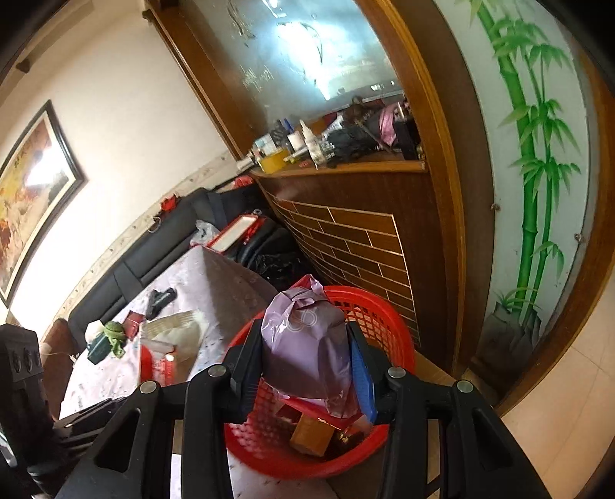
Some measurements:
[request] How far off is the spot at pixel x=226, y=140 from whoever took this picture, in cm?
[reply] 136.3 centimeters.
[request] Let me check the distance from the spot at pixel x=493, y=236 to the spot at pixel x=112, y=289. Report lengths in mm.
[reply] 2101 millimeters.
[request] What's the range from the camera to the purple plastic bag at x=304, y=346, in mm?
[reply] 95 millimeters.
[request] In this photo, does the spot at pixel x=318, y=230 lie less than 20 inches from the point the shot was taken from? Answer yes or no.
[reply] No.
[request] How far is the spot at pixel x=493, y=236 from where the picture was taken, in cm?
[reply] 37.7 centimeters.
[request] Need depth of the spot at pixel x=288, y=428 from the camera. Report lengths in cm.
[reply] 24.2 centimeters.
